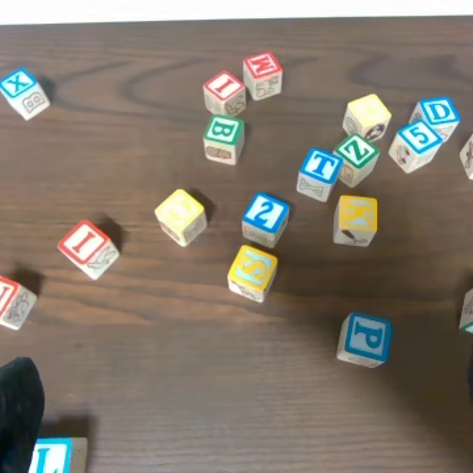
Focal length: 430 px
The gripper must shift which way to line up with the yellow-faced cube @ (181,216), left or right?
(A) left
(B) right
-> A
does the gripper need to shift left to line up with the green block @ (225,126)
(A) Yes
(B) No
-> A
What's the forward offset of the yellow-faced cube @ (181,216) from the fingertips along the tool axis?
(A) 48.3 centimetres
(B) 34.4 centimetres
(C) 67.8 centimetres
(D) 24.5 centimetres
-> D
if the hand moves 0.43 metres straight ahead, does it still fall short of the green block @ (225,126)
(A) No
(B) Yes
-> A
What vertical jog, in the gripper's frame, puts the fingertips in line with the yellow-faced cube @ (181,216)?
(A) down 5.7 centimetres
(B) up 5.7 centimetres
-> A
